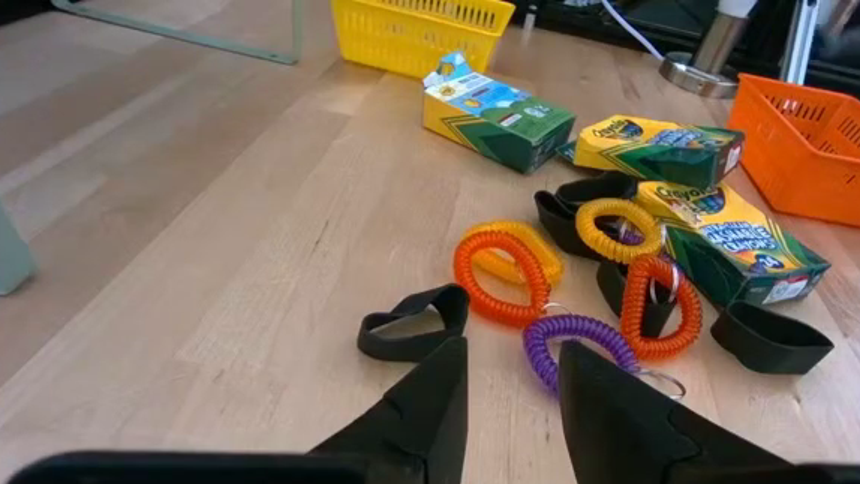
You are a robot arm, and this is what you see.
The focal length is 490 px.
Measured end to end, the box at column 481, row 113 is approximately 5.2in.
